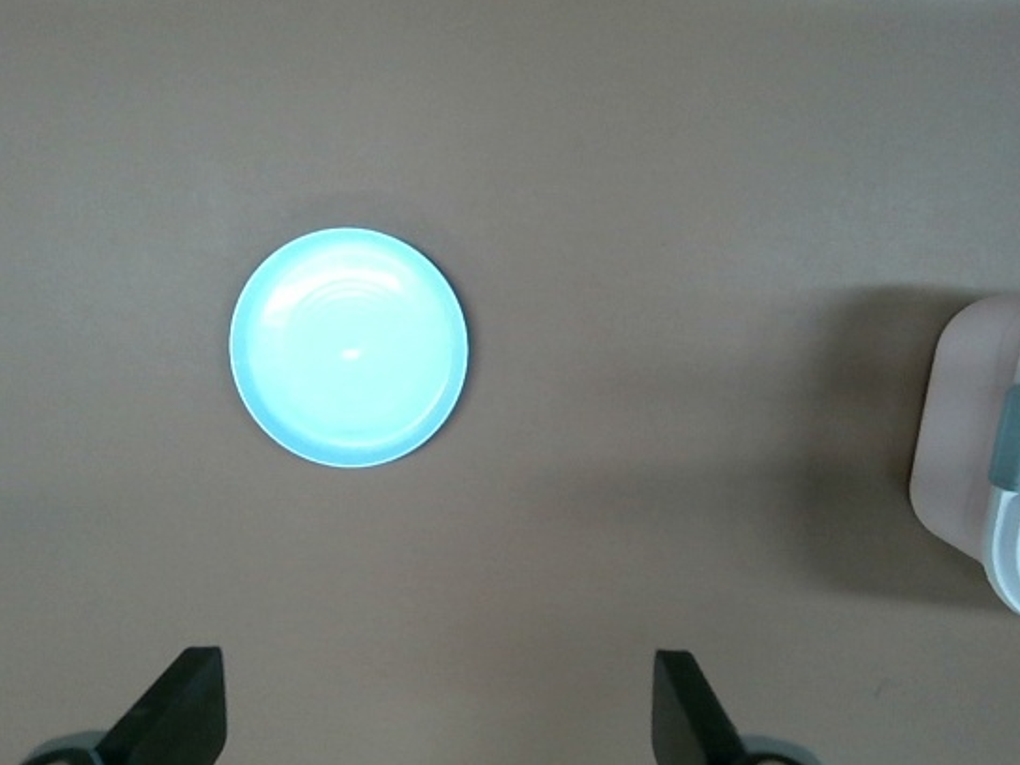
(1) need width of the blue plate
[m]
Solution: about 0.187 m
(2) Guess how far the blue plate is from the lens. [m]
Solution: about 0.578 m
